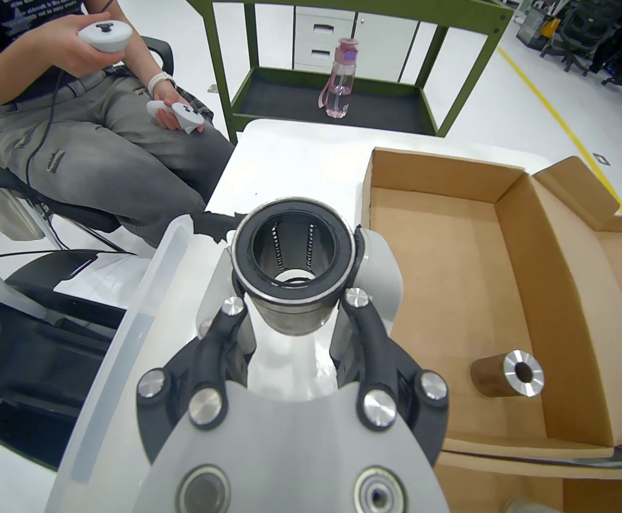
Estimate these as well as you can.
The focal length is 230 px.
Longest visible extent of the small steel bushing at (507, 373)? about 2.4 in
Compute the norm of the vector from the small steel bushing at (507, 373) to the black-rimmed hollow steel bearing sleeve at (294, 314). about 8.4 in
